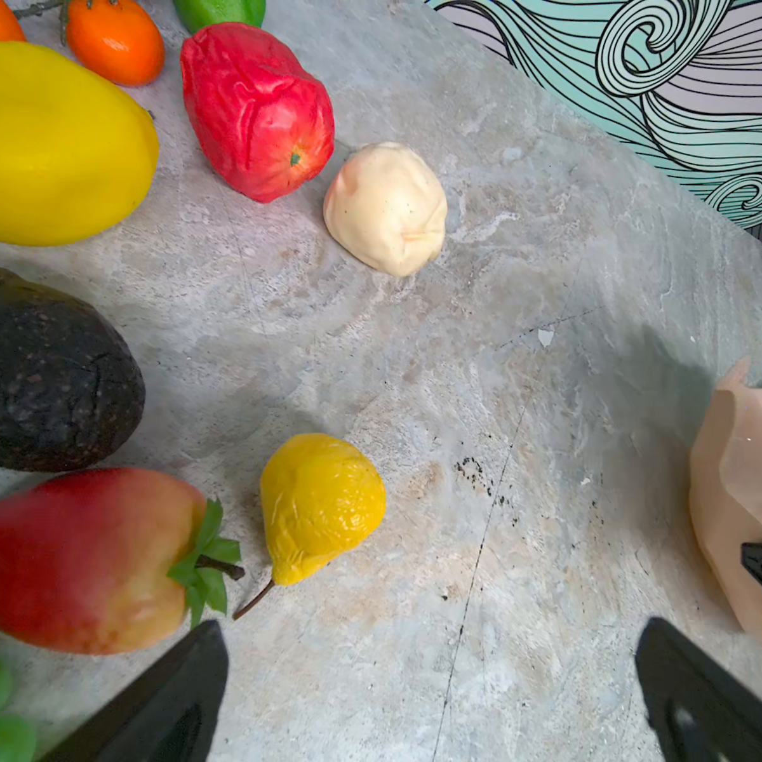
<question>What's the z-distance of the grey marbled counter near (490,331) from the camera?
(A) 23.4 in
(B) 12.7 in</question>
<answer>(B) 12.7 in</answer>
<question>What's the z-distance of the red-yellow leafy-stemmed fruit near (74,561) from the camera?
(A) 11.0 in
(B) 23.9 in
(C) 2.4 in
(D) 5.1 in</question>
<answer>(D) 5.1 in</answer>
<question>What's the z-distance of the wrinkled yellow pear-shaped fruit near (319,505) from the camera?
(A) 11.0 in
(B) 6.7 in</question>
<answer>(B) 6.7 in</answer>
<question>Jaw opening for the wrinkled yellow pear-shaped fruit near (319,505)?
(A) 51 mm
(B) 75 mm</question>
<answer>(A) 51 mm</answer>
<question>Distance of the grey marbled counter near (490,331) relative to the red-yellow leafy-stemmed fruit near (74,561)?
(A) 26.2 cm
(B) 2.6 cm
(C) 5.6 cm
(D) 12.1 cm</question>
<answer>(A) 26.2 cm</answer>
